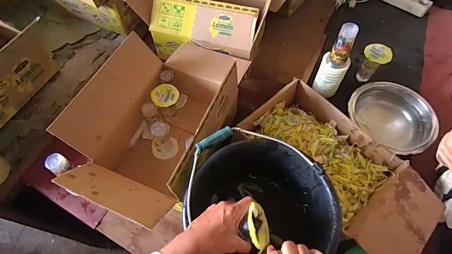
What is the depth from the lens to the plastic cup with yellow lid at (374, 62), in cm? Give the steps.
Opposite edges: (356, 78), (391, 49)
Physical size across the view ≈ 14.6 cm
Apparent size = √((391 - 356)² + (78 - 49)²) = 45 px
Focal length ≈ 280 px
Distance from the camera = focal length · physical size / apparent size = 280 · 14.6 / 45 = 90.8 cm
